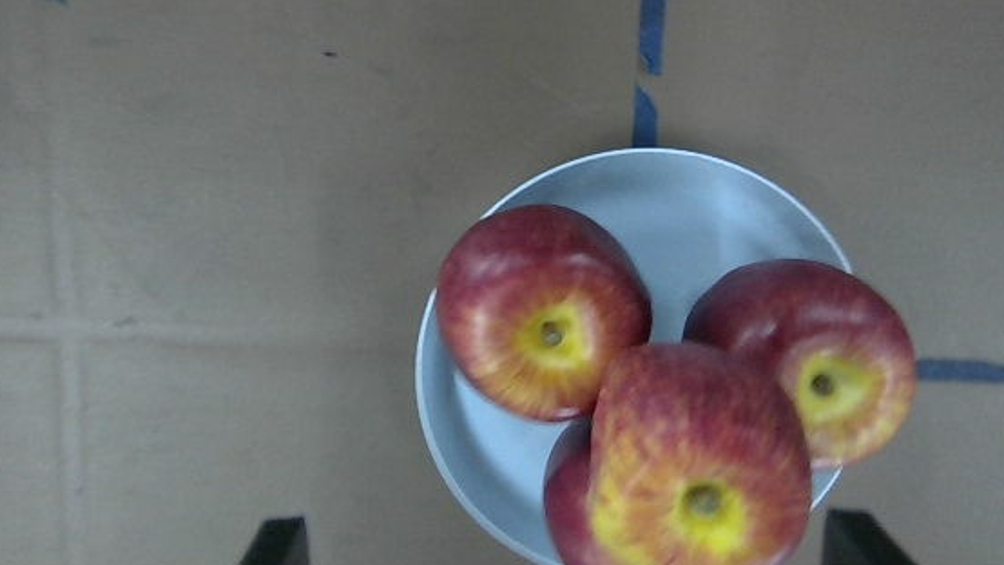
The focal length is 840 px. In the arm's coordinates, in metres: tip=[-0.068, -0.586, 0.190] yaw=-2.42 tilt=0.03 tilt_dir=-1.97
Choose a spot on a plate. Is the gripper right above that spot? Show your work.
Plate: at (695, 216)
Where the gripper would land: (528, 372)
Gap right in the image ≈ 0.071 m
Gap up in the image ≈ 0.046 m
Image right, in the arm's axes = (cos(yaw), sin(yaw)) = (cos(-2.42), sin(-2.42)) = (-0.751, -0.661)
Image up, in the arm's axes = (-sin(yaw), cos(yaw)) = (0.661, -0.751)
Move = gap right × image right + gap up × image up = 0.071 × (-0.751, -0.661) + 0.046 × (0.661, -0.751) = (-0.023, -0.081) m
New position = tip + move = (-0.068, -0.586) + (-0.023, -0.081) = (-0.091, -0.667) m
Distance to move = √((-0.023)² + (-0.081)²) = 0.084 m
Lined up (within 0.02 m)? 0.084 ≥ 0.02, so no
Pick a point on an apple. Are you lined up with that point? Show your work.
Apple: at (540, 294)
Where the gripper would land: (528, 372)
Gap right in the image ≈ 0.005 m
Gap up in the image ≈ 0.027 m
Image right, in the arm's axes = (cos(yaw), sin(yaw)) = (cos(-2.42), sin(-2.42)) = (-0.751, -0.661)
Image up, in the arm's axes = (-sin(yaw), cos(yaw)) = (0.661, -0.751)
Move = gap right × image right + gap up × image up = 0.005 × (-0.751, -0.661) + 0.027 × (0.661, -0.751) = (0.014, -0.024) m
New position = tip + move = (-0.068, -0.586) + (0.014, -0.024) = (-0.054, -0.610) m
Distance to move = √(0.014² + (-0.024)²) = 0.028 m
Lined up (within 0.02 m)? 0.028 ≥ 0.02, so no
